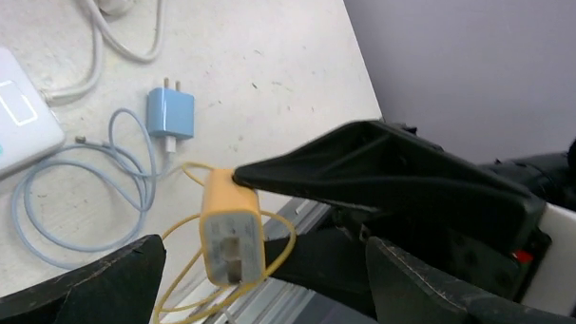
### Would the power strip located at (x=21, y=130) be left of centre in a horizontally flipped copy of this image?
no

### For a person standing where the camera is and facing the same way, which hand, right or left, is farther from the power strip?
right

### At a constant speed, which of the yellow plug or the power strip would the camera reach later if heading straight for it?
the power strip

### If a sensor reports each object's distance from the lens in meters, which reading would be lower, the yellow plug or the power strip?
the yellow plug

